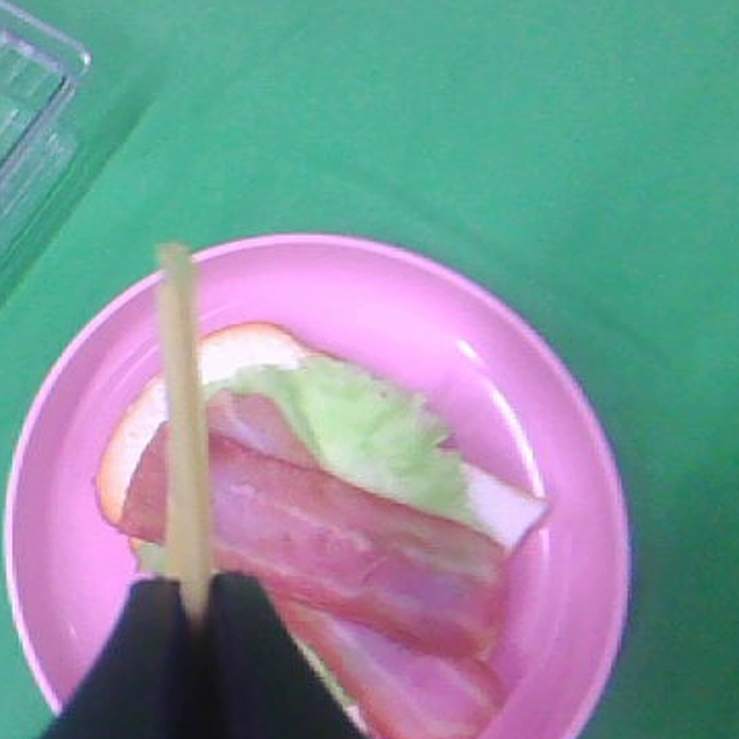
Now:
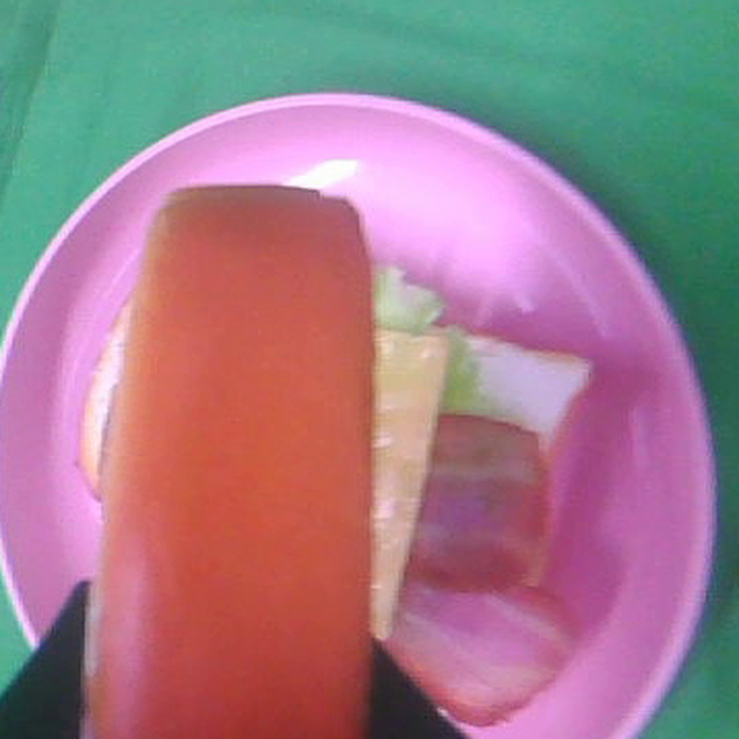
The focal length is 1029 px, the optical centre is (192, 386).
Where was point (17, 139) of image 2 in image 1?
[81, 192]
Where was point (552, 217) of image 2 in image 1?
[535, 391]
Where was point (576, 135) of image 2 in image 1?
[545, 338]
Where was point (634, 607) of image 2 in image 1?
[540, 696]
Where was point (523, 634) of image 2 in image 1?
[467, 698]
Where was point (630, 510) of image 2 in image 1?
[544, 623]
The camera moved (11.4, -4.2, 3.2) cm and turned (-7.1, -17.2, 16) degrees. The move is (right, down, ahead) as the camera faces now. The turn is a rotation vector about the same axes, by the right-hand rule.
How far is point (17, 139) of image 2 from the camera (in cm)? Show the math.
Match in image 1: (81, 192)
Lens distortion: small
Corrected for the turn = (81, 192) rotated by (7.1, 17.2, -16) degrees = (320, 52)
Parallax in x = 320 - 17 = 303 px
Pixels from centre = 320 - 192 = 128 px
Depth = (focal length * move right - pixels from centre * move ahead) / parallax = (1029 * 11.4 - 128 * 3.2) / 303 = (11730.6 - 409.6) / 303 = 11321 / 303 = 37.4 cm
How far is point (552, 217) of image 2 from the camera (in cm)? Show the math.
Match in image 1: (535, 391)
Lens distortion: small
Corrected for the turn = (535, 391) rotated by (7.1, 17.2, -16) degrees = (899, 93)
Parallax in x = 899 - 552 = 347 px
Pixels from centre = 899 - 192 = 707 px
Depth = (focal length * move right - pixels from centre * move ahead) / parallax = (1029 * 11.4 - 707 * 3.2) / 347 = (11730.6 - 2262.4) / 347 = 9468.2 / 347 = 27.3 cm
